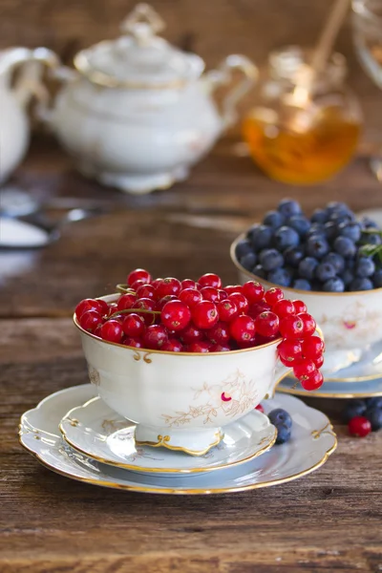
**which is deeper the glass honey jar @ column 303, row 118 or the white bowl with gold trim @ column 180, row 388**
the glass honey jar

**distance from camera to the stacked saucer @ column 165, row 470? No need to be exact. Spell it out.**
fifty-eight centimetres

**For the log: distance between the glass honey jar @ column 303, row 118 and the stacked saucer @ column 165, row 470? No need to be exact. Spell it out.**
fifty-five centimetres

**Report the point-to-point distance between the porcelain saucer @ column 220, row 481 and the red currant cluster @ column 207, row 320. No need to be exact. Spell it out.**
seven centimetres

**Work out how far the red currant cluster is from the camera's viewpoint. No need to be exact. Spell it out.**
fifty-seven centimetres

**In this image, which is closer: the point at column 279, row 30 or the porcelain saucer @ column 220, row 481?**
the porcelain saucer @ column 220, row 481

**Report the depth value at the point at column 137, row 433. No need to be exact. Spell it out.**
sixty-one centimetres

**From the white bowl with gold trim @ column 180, row 388, how far is the point at column 279, row 30? No need to be exact. Spell it out.**
sixty-seven centimetres

